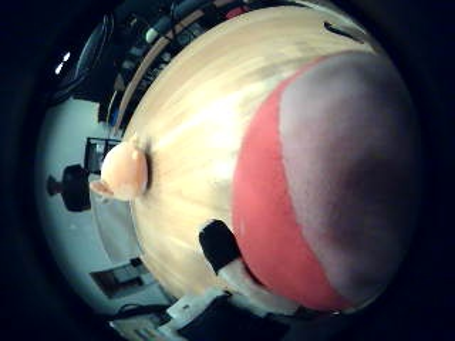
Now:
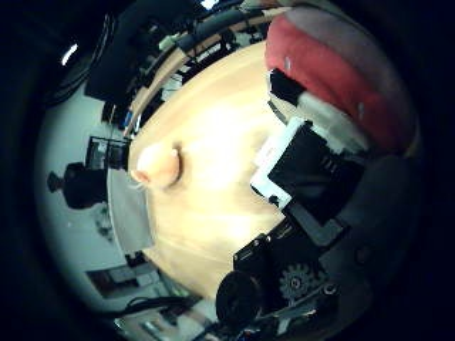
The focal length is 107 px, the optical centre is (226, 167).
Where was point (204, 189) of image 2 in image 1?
[173, 206]
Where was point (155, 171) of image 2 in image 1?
[116, 181]
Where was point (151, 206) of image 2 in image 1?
[135, 215]
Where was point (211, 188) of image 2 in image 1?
[180, 206]
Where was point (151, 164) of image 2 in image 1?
[112, 172]
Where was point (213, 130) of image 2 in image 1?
[182, 118]
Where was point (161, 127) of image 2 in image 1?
[139, 123]
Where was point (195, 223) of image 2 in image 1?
[171, 245]
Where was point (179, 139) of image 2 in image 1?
[150, 137]
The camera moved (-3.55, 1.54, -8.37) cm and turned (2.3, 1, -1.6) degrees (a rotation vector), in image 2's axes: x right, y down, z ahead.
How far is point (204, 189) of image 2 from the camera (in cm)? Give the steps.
In image 1: (173, 206)
Lens distortion: too large to triangulate
Depth ≈ 22.6 cm
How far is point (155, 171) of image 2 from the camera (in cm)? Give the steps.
In image 1: (116, 181)
Lens distortion: too large to triangulate
Depth ≈ 20.6 cm
